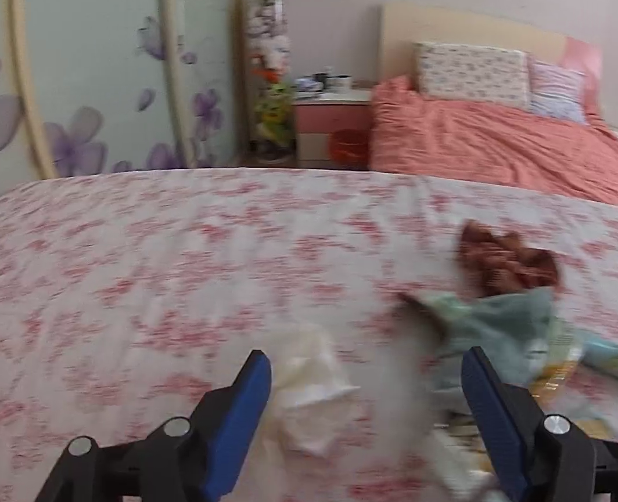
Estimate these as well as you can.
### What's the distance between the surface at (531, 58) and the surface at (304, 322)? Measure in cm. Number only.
230.6

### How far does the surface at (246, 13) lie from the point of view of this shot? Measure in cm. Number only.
182.6

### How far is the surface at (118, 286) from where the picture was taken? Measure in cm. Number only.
31.2

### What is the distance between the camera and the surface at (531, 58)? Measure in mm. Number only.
1658

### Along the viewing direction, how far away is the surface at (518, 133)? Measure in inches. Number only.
57.0

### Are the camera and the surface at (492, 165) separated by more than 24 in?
yes

